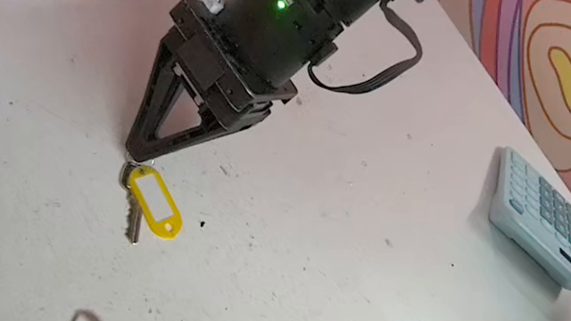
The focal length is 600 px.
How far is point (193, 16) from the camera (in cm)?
32.6
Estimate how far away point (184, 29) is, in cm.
33.0
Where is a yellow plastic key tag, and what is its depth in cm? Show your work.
Location: (155, 201)
Endpoints: (137, 166), (173, 237)
Span in pixels = sqrt((173 - 137)**2 + (237 - 166)**2) = 80 px
Actual span ~ 5.1 cm
Depth = focal length * actual span / span in pixels = 600 * 5.1 / 80 = 38.2 cm
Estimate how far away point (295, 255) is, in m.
0.438
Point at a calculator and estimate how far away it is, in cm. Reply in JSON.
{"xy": [535, 216], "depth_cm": 60.8}
